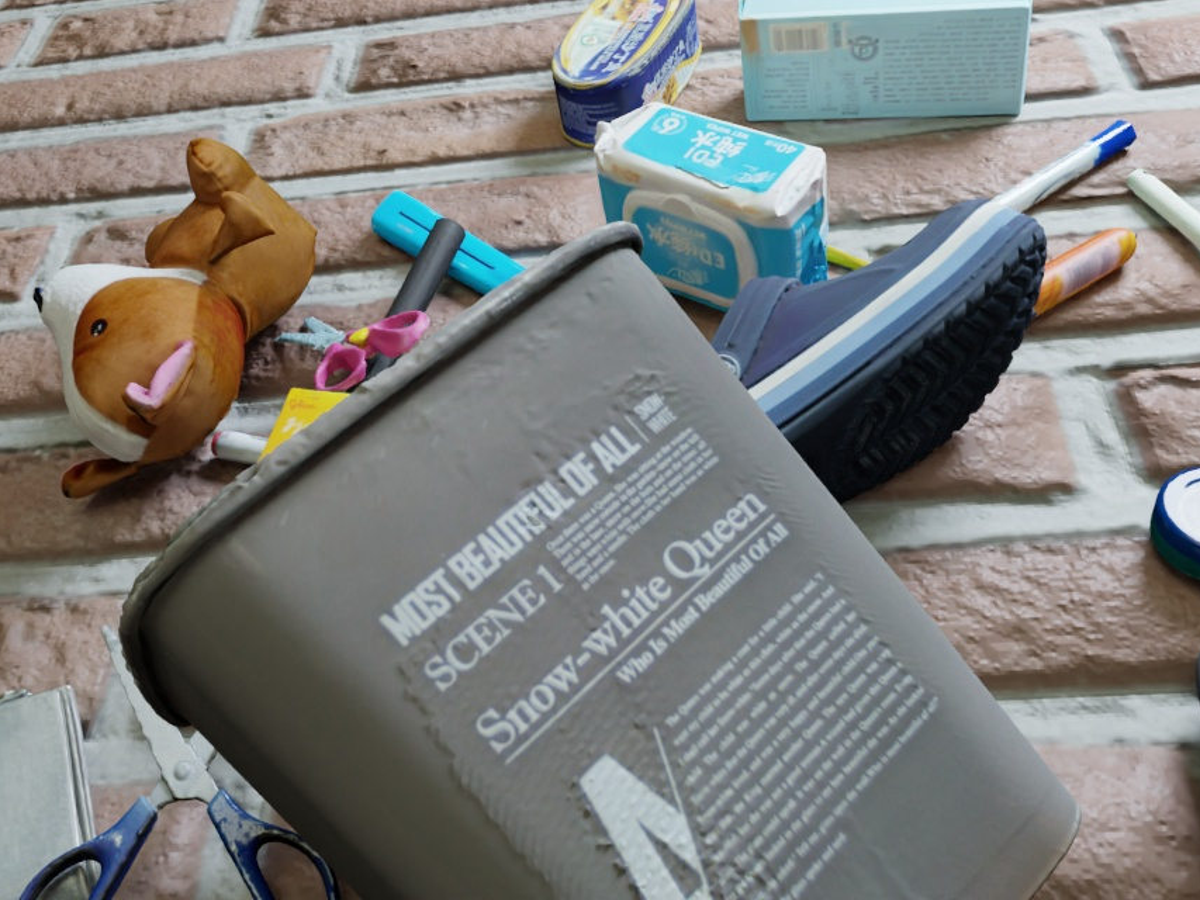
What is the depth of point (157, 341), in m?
0.63
